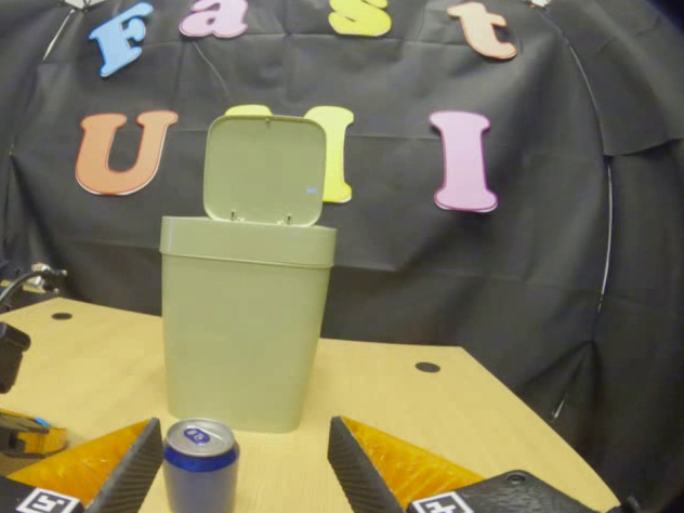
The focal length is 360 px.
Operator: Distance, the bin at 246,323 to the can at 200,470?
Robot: Roughly 7.7 inches in a straight line.
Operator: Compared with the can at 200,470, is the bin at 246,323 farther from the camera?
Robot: yes
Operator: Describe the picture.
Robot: A robot gripper's fingers are on either side of a blue and silver can in front of an open green bin on a wooden table, with colourful letters on a black backdrop behind.
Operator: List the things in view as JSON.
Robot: ["green bin with open lid", "blue and silver can", "wooden table", "black backdrop", "colourful letters", "gripper fingers"]
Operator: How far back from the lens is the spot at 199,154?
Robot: It's about 32.6 inches away.
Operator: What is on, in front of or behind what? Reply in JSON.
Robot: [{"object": "bin", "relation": "on", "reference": "table"}, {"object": "can", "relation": "in front of", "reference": "bin"}, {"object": "black backdrop", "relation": "behind", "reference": "table"}]
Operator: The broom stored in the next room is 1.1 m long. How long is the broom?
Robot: 1.1 m
